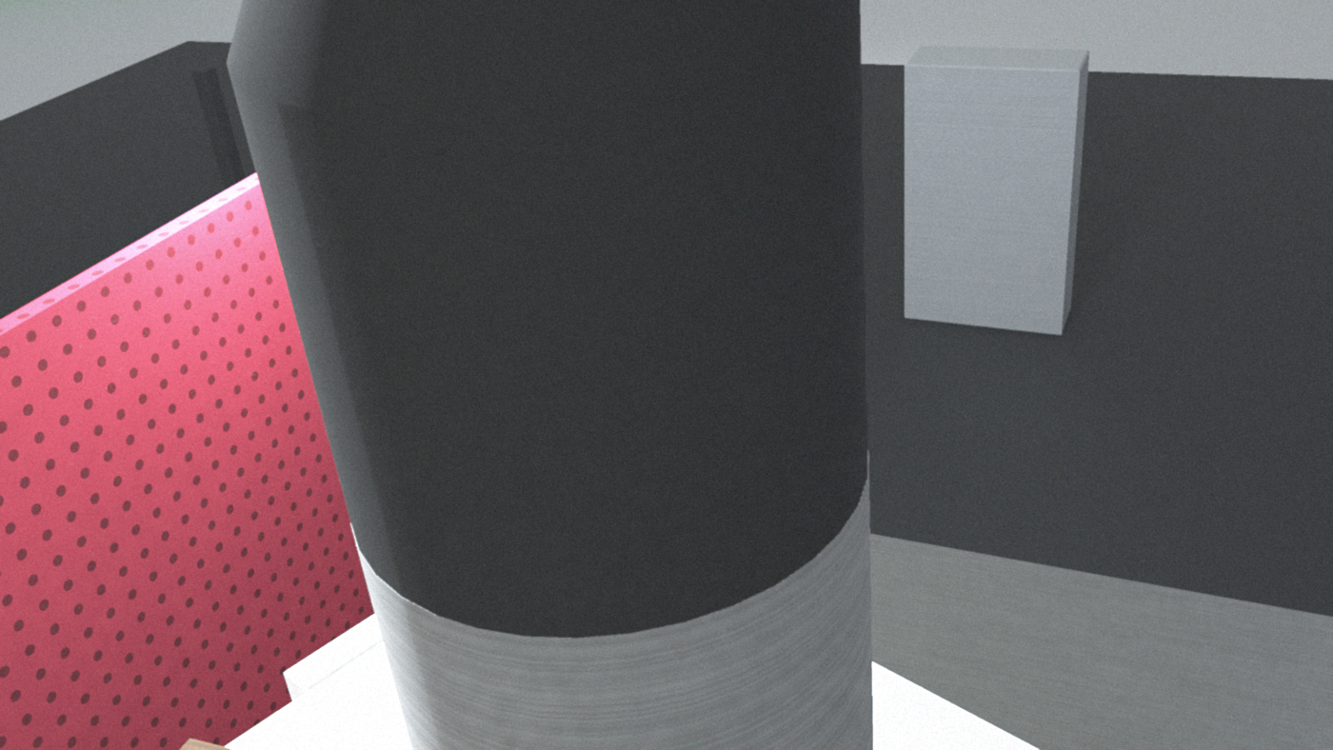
From where this photo was taken, how far away is the spot at (1019,65)? 2729 mm
How far is the spot at (643,113) from me, looking through this camera? 145 mm
If I'm looking through this camera, how far away is the spot at (825,734)? 211 mm
Estimate the distance from the camera to the spot at (943,226). 2962 mm
camera to the spot at (496,697) distance pls 192 mm
